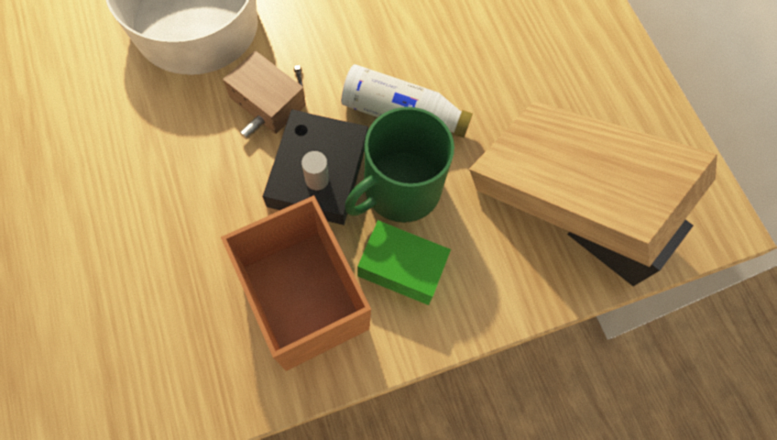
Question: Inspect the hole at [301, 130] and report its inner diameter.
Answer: 15 mm

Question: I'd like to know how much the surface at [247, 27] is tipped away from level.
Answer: 84°

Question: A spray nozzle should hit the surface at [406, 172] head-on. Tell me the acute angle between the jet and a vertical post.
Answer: 0°

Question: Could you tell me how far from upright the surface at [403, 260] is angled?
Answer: 90°

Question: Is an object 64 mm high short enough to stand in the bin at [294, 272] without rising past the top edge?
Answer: yes

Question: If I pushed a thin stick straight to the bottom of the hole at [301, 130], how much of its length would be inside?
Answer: 14 mm

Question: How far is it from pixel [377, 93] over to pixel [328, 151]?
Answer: 87 mm

